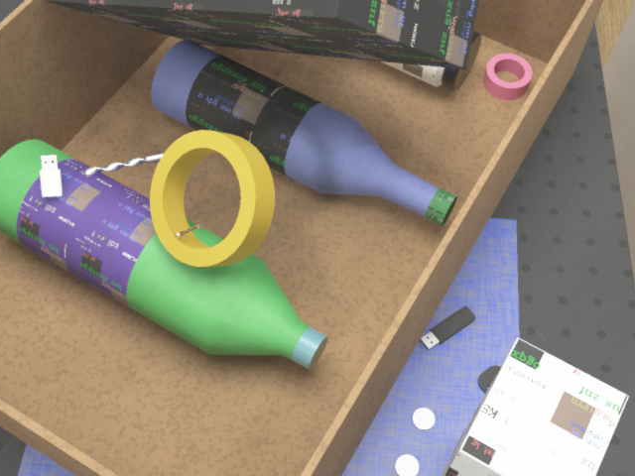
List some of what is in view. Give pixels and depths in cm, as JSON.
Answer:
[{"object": "bottle", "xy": [138, 263], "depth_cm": 63.4}, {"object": "coin", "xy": [407, 465], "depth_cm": 63.6}]

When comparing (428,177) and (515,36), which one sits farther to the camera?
(515,36)

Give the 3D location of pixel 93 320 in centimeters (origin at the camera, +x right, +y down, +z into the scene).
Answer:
(-19.5, 7.2, 69.9)

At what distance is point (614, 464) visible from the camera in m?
0.639

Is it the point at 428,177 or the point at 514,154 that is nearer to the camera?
the point at 514,154

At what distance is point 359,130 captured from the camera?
2.358 ft

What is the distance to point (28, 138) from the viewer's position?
0.736m

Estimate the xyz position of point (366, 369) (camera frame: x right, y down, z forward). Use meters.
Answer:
(0.031, 0.083, 0.501)

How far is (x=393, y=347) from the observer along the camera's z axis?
54.1cm

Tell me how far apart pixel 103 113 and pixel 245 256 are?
0.990 ft

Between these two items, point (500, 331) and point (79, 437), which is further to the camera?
point (500, 331)

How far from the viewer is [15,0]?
2.930ft

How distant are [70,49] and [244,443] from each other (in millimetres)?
386

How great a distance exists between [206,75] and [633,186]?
82.5 centimetres

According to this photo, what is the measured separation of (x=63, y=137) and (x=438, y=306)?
396 mm

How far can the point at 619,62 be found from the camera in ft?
4.527

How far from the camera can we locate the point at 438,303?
68.8 cm

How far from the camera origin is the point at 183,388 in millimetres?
669
